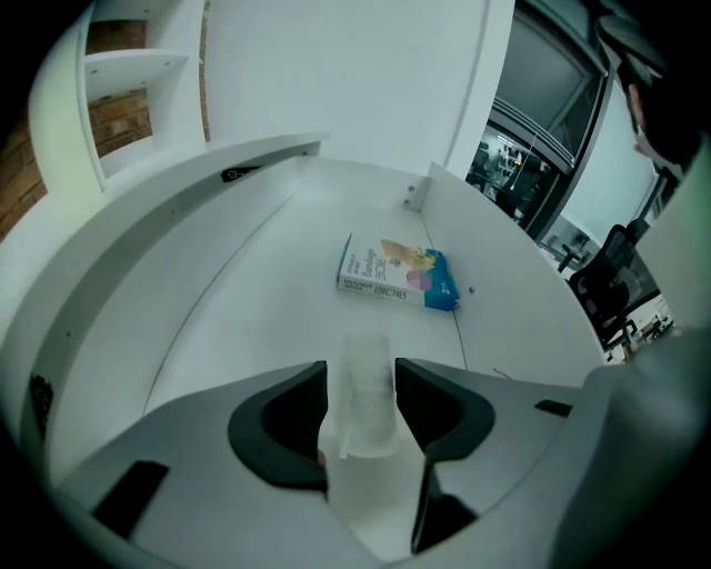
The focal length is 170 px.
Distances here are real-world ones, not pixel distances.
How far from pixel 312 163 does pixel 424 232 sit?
27.7 centimetres

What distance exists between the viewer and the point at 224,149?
0.303ft

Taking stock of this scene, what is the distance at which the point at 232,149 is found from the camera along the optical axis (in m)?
0.10

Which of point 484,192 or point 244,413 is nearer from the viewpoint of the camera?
point 244,413

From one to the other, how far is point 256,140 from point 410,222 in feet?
0.98

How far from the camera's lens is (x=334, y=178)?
329 millimetres

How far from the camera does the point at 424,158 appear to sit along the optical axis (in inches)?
20.44

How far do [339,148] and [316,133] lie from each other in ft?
1.16

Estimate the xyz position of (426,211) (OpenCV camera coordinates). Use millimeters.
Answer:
(151, -158, 336)

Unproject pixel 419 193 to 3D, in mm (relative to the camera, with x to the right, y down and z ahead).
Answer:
(141, -203, 340)

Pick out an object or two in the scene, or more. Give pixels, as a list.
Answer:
- drawer floor [244, 312]

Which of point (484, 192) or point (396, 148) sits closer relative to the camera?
point (396, 148)

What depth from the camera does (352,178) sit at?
1.074 feet

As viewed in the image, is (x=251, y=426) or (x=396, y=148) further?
(x=396, y=148)

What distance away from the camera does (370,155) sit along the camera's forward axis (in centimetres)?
53.5

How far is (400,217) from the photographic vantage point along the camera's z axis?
33.8 cm

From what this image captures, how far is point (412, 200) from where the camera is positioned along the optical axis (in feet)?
1.16

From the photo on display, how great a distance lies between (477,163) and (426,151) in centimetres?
69.9
